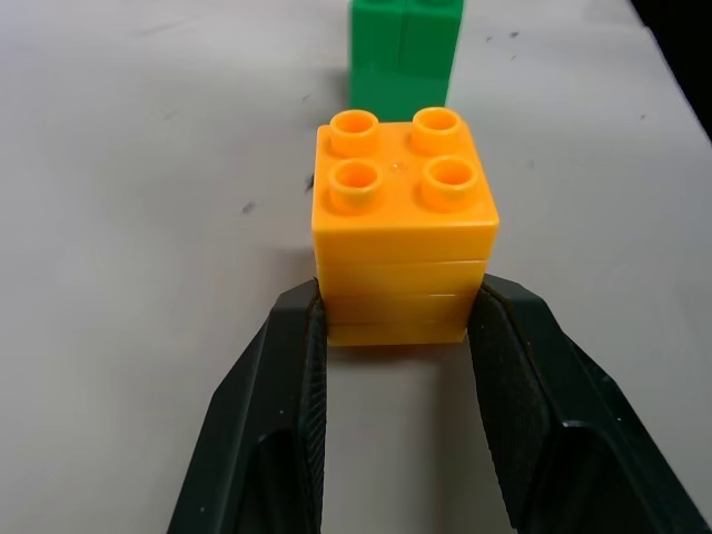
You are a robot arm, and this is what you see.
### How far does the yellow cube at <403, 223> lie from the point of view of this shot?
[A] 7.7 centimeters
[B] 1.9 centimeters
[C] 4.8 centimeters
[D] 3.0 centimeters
[A] 7.7 centimeters

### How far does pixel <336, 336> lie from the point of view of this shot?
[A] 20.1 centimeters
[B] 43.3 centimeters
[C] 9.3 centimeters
[C] 9.3 centimeters

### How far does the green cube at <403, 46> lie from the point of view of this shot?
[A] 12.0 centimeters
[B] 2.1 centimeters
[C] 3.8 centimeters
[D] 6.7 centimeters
[A] 12.0 centimeters

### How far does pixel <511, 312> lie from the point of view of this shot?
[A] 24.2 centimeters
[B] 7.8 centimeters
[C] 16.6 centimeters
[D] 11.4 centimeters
[B] 7.8 centimeters

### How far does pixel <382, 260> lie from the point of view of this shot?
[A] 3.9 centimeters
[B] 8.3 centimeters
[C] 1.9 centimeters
[B] 8.3 centimeters

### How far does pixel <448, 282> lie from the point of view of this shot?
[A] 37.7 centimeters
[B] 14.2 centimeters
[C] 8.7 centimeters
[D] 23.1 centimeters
[C] 8.7 centimeters

